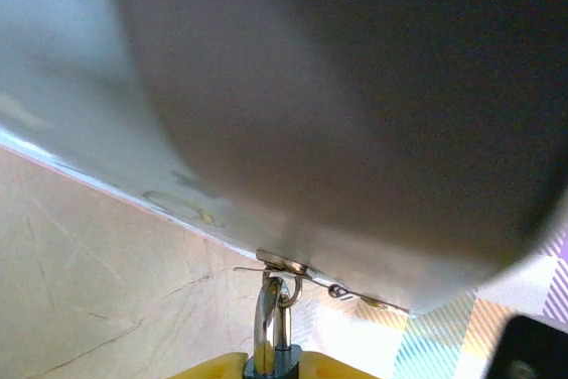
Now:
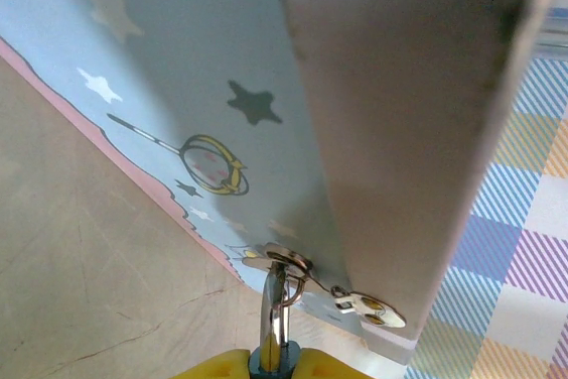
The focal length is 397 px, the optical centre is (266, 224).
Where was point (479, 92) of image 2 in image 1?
moved
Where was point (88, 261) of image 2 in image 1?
[45, 260]
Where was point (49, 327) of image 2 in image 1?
[7, 339]
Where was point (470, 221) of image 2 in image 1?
hidden
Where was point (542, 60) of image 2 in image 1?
hidden
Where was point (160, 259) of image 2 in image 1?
[134, 249]
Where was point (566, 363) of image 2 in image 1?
[556, 315]
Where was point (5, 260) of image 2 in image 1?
out of view
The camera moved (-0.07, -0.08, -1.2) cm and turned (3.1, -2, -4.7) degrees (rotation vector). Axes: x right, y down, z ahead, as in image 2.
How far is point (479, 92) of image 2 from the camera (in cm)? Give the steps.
In image 1: it moved, so can't triangulate
Depth ~ 3.7 cm
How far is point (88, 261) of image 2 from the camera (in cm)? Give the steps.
In image 1: (45, 260)
Lens distortion: small
Without the rotation = (45, 260) rotated by (-3.1, 2, 4.7) degrees = (59, 263)
Parallax in x = 59 - 88 = -29 px
Pixels from centre = 59 - 266 = -207 px
Depth = (focal length * move right - pixels from centre * move ahead) / parallax = (397 * (-0.07) - (-207) * (-1.2)) / (-29) = (-27.79 - 248.4) / (-29) = -276.19 / (-29) = 9.5 cm
